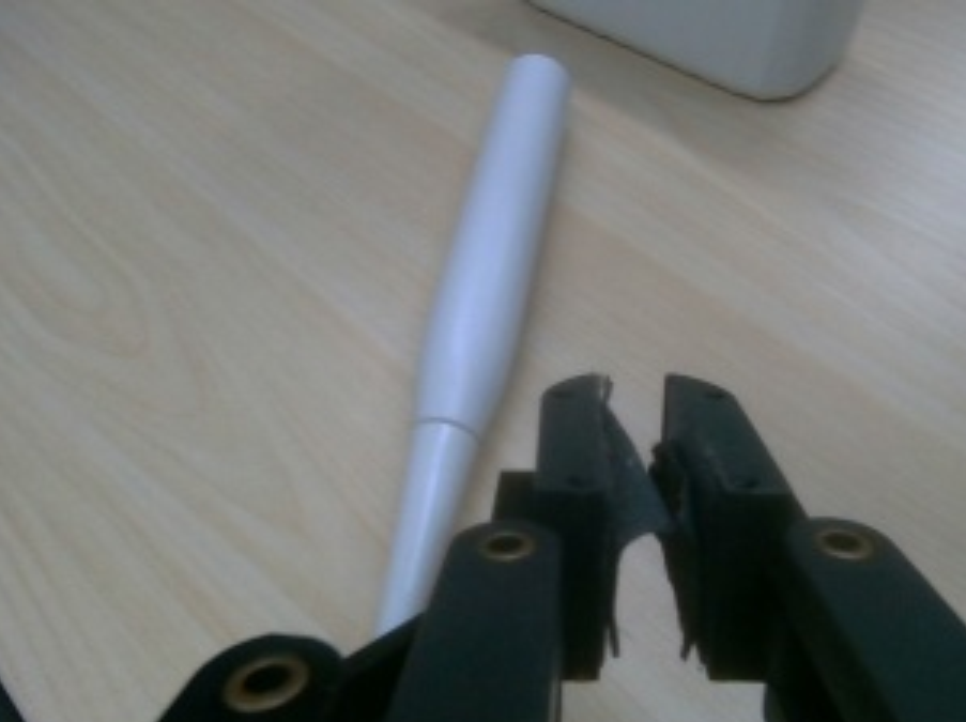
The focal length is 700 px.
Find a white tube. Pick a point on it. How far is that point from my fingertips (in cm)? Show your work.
Where the fingertips would meet: pixel (622, 425), depth: about 11.2 cm
White tube: pixel (489, 264), depth: about 18.8 cm
Forward = object depth - fingertip depth = 18.8 - 11.2 = 7.6 cm
Right of the fingertips: about -3.0 cm
Down from the fingertips: about -3.9 cm
Total distance = sqrt(forward^2 + right^2 + down^2) = sqrt(7.6^2 + (-3.0)^2 + (-3.9)^2) = 9.1 cm
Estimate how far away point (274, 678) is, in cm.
5.8
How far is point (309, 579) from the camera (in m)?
0.162
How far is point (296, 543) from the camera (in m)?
0.167
